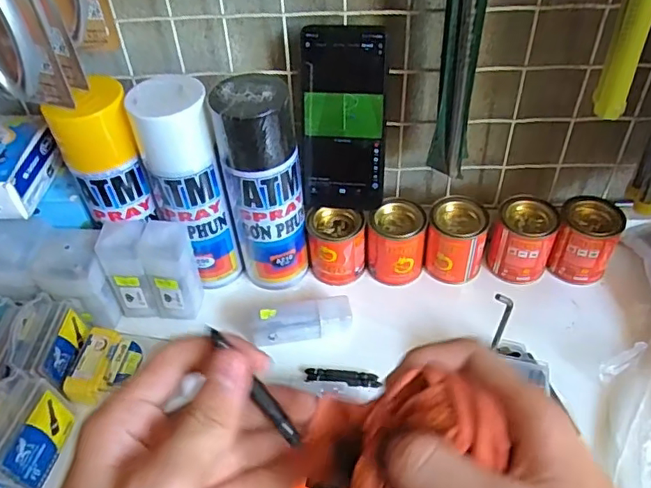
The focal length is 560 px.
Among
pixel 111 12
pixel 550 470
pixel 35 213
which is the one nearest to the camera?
pixel 550 470

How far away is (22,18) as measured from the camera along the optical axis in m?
0.36

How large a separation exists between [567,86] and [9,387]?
0.53 meters

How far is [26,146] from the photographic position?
0.49 m

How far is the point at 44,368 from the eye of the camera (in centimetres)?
44.8

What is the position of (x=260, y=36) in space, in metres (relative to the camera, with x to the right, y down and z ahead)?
(-0.059, -0.187, 0.503)

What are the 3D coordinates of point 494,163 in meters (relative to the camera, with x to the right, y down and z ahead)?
(0.173, -0.082, 0.571)

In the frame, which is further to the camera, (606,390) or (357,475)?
(606,390)

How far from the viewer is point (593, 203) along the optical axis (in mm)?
524

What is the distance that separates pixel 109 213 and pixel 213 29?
189 millimetres

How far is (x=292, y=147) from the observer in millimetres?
462

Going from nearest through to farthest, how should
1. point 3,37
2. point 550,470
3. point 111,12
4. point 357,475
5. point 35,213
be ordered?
point 550,470 < point 357,475 < point 3,37 < point 111,12 < point 35,213

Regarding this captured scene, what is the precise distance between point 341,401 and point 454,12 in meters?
0.30

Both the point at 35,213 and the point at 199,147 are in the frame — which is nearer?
the point at 199,147

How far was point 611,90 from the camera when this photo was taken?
0.41m

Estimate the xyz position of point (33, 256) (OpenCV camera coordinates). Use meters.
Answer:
(-0.257, 0.011, 0.492)

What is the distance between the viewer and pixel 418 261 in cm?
54.7

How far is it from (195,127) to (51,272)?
0.18 meters

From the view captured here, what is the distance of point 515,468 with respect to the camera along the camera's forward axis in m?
0.20

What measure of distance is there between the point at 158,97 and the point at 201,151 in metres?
0.05

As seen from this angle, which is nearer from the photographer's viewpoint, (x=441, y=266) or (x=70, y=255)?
(x=70, y=255)

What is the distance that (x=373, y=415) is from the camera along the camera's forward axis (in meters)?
0.22

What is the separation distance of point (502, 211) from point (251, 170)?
9.55 inches
